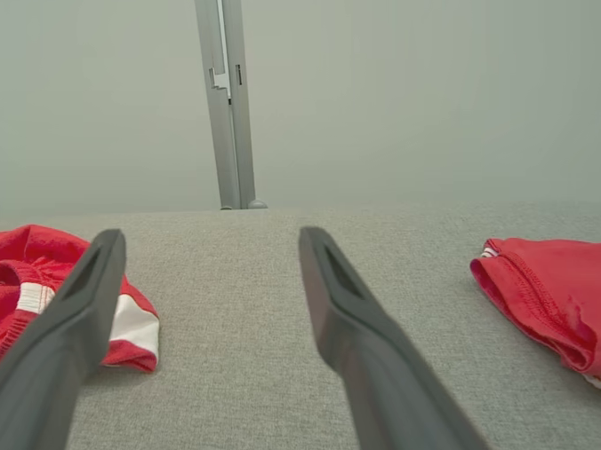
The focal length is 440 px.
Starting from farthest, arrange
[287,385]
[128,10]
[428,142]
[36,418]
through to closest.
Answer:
[428,142]
[128,10]
[287,385]
[36,418]

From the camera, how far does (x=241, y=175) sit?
2.784 feet

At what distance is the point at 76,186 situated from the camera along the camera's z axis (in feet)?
2.781

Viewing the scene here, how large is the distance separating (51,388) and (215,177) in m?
0.794

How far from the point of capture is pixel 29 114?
0.778 meters

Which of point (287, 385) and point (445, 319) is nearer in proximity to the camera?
point (287, 385)

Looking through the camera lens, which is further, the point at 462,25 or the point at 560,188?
the point at 560,188

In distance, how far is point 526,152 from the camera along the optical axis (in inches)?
32.47

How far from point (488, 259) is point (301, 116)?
0.504 metres

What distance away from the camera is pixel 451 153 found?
2.716ft

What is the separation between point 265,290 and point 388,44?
1.761ft

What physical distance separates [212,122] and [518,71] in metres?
0.498

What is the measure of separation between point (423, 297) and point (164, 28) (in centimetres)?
61.8

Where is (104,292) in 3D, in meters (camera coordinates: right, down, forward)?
(-0.040, 0.014, 0.085)

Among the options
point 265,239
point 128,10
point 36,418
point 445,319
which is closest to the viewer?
point 36,418

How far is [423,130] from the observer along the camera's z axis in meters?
0.809

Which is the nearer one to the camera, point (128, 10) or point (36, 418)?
point (36, 418)

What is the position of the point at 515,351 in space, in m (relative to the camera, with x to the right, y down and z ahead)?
(0.134, 0.081, 0.321)

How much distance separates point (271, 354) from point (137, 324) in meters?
0.094

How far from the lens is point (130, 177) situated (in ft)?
2.754

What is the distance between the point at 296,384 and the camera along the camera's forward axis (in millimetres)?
287

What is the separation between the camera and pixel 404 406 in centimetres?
7.2

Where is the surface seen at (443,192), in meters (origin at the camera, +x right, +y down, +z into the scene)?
(0.246, -0.059, 0.859)
